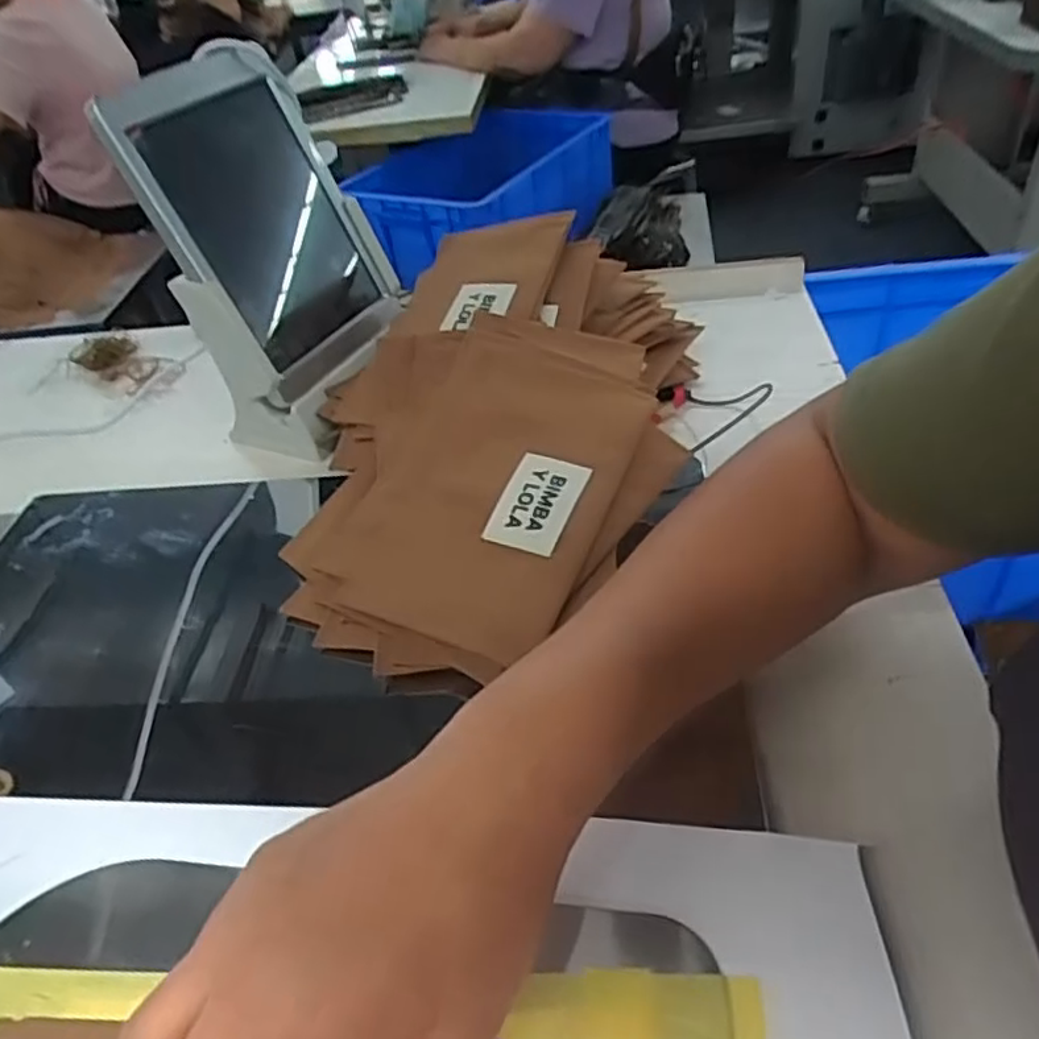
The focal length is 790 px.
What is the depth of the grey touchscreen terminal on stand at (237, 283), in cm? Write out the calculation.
Opposite edges: (163, 71), (331, 454)
True span ≈ 29.7 cm
Span in the image = sqrt((331 - 163)^2 + (454 - 71)^2) = 418 px
Distance = focal length * true span / span in the image = 790 * 29.7 / 418 = 56.1 cm
